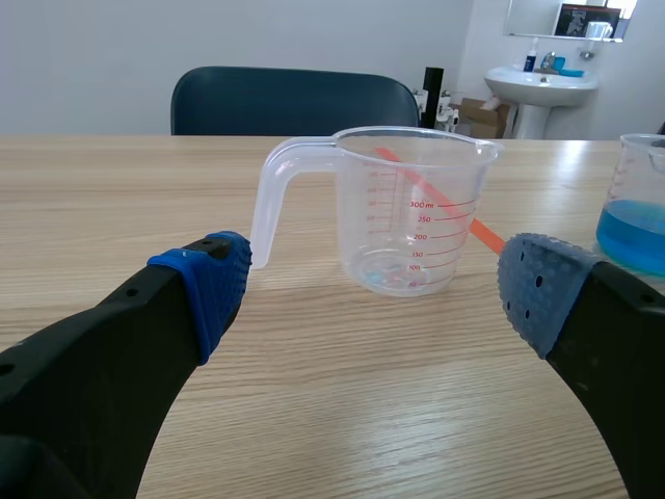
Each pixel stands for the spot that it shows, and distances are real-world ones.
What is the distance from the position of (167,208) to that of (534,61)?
2505 millimetres

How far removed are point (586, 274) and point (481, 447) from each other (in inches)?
4.11

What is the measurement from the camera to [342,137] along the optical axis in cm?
24.9

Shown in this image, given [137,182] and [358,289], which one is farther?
[137,182]

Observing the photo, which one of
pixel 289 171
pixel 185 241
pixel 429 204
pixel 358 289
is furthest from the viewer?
pixel 185 241

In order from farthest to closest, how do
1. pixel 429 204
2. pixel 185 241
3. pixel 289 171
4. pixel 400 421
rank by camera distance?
pixel 185 241
pixel 289 171
pixel 429 204
pixel 400 421

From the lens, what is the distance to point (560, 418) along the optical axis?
0.18 meters

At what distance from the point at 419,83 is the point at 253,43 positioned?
41.56 inches

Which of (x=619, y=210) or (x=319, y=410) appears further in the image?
(x=619, y=210)

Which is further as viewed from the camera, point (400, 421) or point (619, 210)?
point (619, 210)

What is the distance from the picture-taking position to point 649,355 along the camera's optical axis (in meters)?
0.07

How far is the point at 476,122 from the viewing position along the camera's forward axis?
2.44m

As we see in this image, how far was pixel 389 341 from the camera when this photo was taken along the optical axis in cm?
21.6

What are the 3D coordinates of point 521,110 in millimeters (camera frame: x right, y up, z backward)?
(1016, 804, -2228)

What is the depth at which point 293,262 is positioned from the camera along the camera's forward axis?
282 mm

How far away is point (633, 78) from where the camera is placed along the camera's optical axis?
220.4 centimetres

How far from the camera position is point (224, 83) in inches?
27.17

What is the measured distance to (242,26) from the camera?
120.1 cm

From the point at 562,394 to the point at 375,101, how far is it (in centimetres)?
65.7

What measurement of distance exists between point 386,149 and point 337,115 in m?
0.50

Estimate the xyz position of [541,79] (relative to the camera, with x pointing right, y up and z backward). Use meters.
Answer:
(1.101, 0.950, -2.166)

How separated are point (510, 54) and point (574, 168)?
81.03 inches

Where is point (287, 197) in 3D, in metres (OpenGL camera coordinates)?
(-0.047, 0.057, -0.391)
